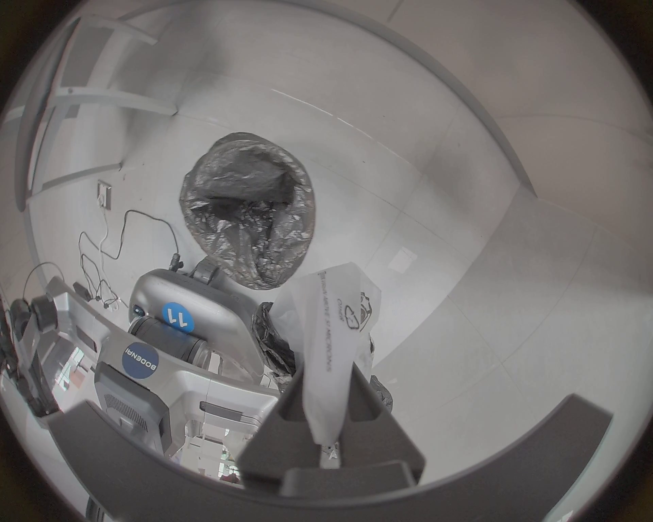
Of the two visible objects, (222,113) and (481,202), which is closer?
(222,113)

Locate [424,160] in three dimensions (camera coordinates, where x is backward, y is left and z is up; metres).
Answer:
(-0.462, -0.307, 0.312)

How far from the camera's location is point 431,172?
1.576 feet

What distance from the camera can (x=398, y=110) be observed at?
38.8cm

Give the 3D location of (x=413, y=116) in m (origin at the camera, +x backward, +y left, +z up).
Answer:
(-0.395, -0.257, 0.424)

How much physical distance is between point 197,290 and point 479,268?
1041 millimetres

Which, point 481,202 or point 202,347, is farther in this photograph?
point 481,202

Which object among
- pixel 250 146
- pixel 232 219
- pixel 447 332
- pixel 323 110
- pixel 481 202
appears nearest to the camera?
pixel 250 146

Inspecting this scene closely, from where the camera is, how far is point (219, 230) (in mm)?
289

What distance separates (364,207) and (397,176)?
0.467 feet

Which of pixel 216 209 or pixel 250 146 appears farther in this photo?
pixel 216 209

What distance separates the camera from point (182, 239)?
523mm

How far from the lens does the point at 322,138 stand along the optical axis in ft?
1.39

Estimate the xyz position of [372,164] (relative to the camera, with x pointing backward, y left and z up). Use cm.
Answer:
(-46.6, -13.5, 28.0)

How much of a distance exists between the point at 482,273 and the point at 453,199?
357mm

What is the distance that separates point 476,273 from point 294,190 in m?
0.82

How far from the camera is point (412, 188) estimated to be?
19.84 inches

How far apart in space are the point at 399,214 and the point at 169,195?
0.77 m

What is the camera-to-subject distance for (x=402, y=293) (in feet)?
2.35

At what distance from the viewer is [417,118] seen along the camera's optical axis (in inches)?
15.64

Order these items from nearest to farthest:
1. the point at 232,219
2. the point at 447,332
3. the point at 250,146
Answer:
the point at 250,146 < the point at 232,219 < the point at 447,332

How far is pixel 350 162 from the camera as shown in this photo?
461mm

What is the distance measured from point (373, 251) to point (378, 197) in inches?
7.29
